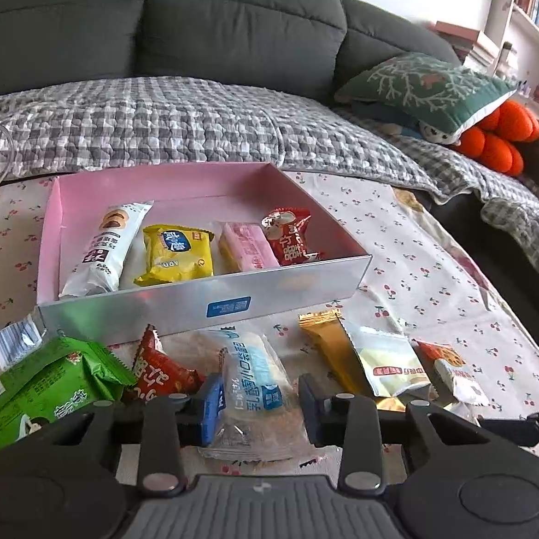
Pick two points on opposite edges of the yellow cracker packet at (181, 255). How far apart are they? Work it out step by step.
Actual size: about 5.1 cm
Endpoints: (146, 255), (211, 256)
Size in pixels = sqrt((211 - 146)^2 + (256 - 255)^2) = 65 px
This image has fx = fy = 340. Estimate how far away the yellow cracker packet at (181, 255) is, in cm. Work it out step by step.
Depth = focal length * actual size / size in pixels = 340 * 5.1 / 65 = 26.7 cm
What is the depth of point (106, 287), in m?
0.220
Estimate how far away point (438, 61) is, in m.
0.704
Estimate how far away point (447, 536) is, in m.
0.041
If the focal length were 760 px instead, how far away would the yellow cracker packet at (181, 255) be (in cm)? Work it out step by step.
Depth = focal length * actual size / size in pixels = 760 * 5.1 / 65 = 59.6 cm
